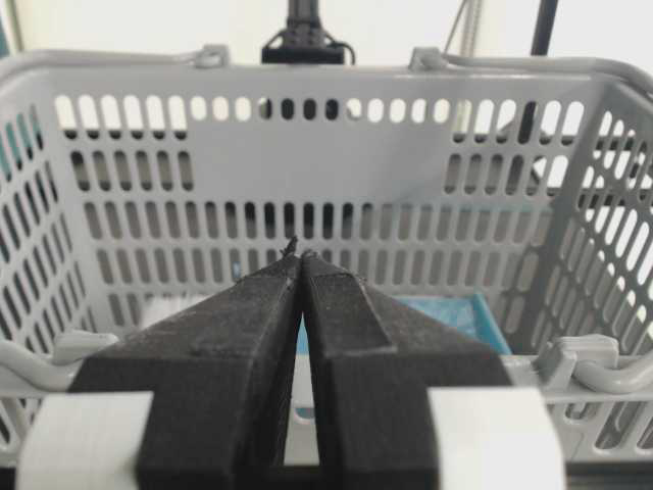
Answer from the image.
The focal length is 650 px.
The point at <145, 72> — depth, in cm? about 37.6 cm
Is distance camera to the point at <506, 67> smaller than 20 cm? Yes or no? no
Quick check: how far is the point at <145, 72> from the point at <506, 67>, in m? about 0.212 m
